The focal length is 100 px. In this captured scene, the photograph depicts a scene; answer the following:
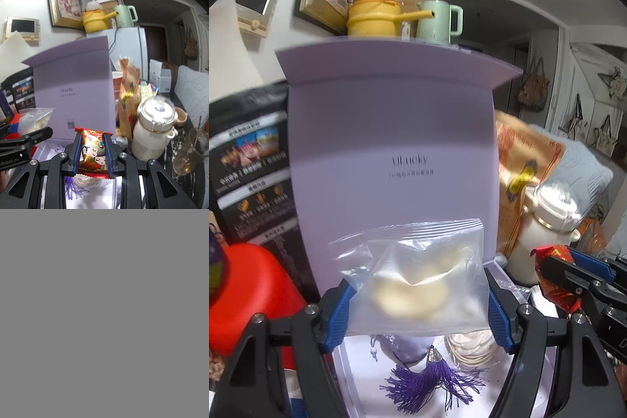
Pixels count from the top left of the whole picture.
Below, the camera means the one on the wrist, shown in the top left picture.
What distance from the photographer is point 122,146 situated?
247 mm

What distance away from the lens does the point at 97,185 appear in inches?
7.03

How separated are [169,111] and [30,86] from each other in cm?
36.1

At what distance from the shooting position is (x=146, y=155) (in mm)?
201

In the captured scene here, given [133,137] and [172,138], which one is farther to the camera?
[172,138]

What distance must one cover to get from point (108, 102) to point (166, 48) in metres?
3.732

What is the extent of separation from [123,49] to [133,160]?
83.6cm

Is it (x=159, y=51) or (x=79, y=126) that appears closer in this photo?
(x=79, y=126)

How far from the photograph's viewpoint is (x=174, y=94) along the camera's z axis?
54.3 cm

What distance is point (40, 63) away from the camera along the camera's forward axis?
0.217 m

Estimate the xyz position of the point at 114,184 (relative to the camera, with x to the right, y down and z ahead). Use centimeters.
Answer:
(3.0, 18.4, 17.6)

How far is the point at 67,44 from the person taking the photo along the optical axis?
169mm

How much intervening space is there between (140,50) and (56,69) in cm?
72.1

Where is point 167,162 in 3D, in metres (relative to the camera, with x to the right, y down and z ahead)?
(0.187, 0.158, 0.205)

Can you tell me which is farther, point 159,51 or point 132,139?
point 159,51

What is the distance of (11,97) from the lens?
8.34 inches

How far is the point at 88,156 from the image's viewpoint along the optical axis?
3.65 inches
